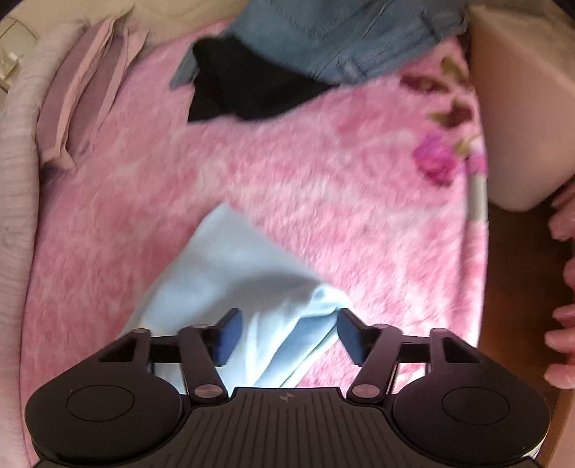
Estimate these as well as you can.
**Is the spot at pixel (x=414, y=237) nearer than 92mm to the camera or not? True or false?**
False.

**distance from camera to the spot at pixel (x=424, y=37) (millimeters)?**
Approximately 206mm.

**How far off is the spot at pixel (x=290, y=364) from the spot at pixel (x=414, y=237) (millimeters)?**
Approximately 147mm.

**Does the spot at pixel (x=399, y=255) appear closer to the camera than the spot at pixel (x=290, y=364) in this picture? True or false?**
False.

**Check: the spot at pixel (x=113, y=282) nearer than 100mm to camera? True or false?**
False.

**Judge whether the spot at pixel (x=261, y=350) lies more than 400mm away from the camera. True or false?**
False.

